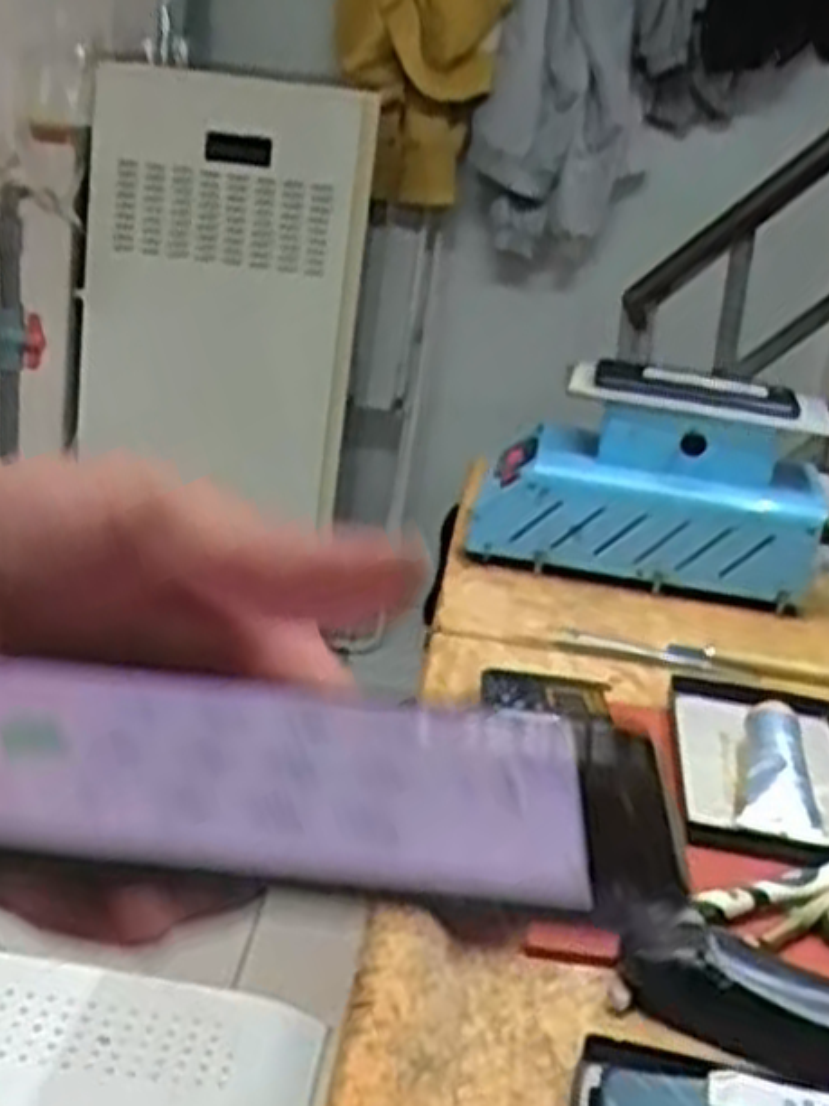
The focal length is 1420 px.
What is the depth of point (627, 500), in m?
0.977
